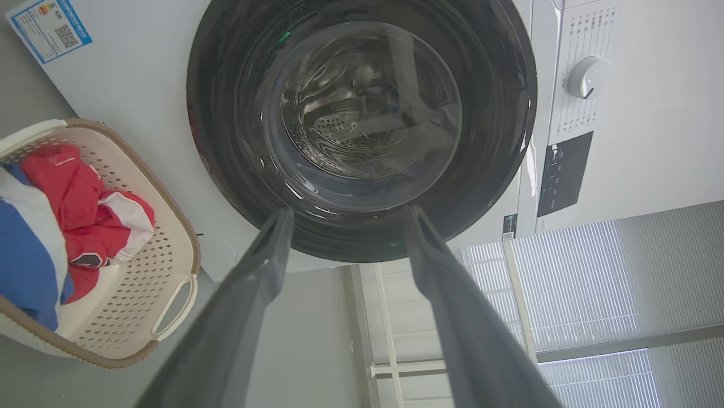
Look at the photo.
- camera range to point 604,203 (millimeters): 548
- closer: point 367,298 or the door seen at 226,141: door seen at 226,141
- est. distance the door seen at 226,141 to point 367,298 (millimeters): 1724
